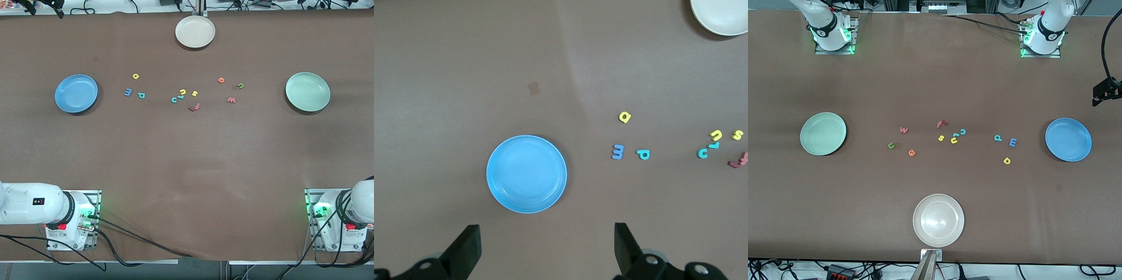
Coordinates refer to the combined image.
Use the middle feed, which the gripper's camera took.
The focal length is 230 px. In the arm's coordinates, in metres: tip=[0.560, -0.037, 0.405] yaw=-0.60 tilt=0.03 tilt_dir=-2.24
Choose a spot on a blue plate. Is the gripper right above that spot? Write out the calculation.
Blue plate: at (526, 174)
Going straight down, the gripper lands at: (559, 147)
Error right in the picture ≈ -0.086 m
Error up in the picture ≈ -0.066 m
Picture right, in the arm's axes = (cos(yaw), sin(yaw)) = (cos(-0.60), sin(-0.60)) = (0.825, -0.565)
Picture up, in the arm's axes = (-sin(yaw), cos(yaw)) = (0.565, 0.825)
Move = error right * picture right + error up * picture up = -0.086 * (0.825, -0.565) + (-0.066) * (0.565, 0.825) = (-0.108, -0.006) m
New position = tip + move = (0.560, -0.037) + (-0.108, -0.006) = (0.452, -0.043) m
Distance to move = sqrt((-0.108)^2 + (-0.006)^2) = 0.108 m
Lined up (within 0.02 m)? 0.108 >= 0.02, so no
